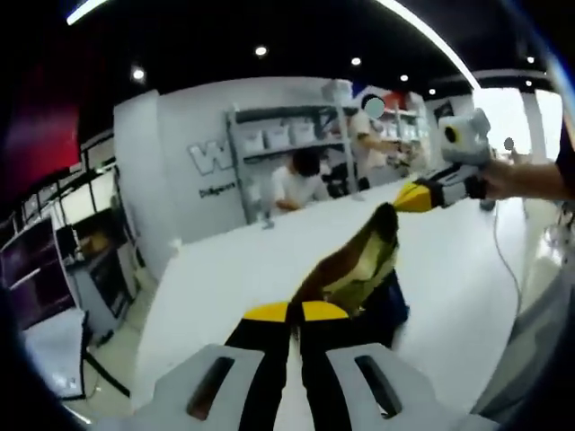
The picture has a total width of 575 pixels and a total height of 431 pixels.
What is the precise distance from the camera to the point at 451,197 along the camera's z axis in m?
0.176

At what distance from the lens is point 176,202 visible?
7.555 feet

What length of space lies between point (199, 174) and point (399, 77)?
182.95 inches

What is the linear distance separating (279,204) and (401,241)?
101.8 centimetres

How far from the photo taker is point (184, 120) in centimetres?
215.9

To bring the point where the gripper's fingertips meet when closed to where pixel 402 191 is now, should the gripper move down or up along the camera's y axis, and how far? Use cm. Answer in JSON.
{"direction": "up", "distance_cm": 8.3}

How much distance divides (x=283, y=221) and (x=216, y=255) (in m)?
0.432

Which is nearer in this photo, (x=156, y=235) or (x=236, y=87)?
(x=156, y=235)

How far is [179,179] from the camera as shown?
227.5 cm

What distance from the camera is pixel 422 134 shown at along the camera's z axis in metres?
3.517

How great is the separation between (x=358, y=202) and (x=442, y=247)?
28.13 inches

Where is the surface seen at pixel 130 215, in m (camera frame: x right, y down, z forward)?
(-1.946, 0.000, 1.712)

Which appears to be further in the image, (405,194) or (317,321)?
(405,194)

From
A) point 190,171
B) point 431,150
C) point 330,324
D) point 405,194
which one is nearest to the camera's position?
point 330,324

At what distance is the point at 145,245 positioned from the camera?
1976mm

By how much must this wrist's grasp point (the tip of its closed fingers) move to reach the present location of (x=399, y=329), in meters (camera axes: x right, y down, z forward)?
(0.201, 0.158, 0.142)

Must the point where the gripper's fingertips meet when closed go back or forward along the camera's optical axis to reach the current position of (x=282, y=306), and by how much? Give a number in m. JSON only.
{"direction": "back", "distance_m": 0.026}

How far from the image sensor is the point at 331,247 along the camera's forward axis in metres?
0.653

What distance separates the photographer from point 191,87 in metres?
2.081

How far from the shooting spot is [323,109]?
8.439 ft

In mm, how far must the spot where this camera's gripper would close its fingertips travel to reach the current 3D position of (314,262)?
472

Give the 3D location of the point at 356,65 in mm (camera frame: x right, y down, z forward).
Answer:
(1255, -2906, 2703)

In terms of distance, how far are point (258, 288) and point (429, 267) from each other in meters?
0.475

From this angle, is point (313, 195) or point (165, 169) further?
point (165, 169)

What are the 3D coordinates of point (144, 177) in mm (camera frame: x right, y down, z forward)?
(-1870, -491, 1866)

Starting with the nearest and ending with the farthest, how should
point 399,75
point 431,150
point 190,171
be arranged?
point 190,171
point 399,75
point 431,150

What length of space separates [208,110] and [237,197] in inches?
54.15
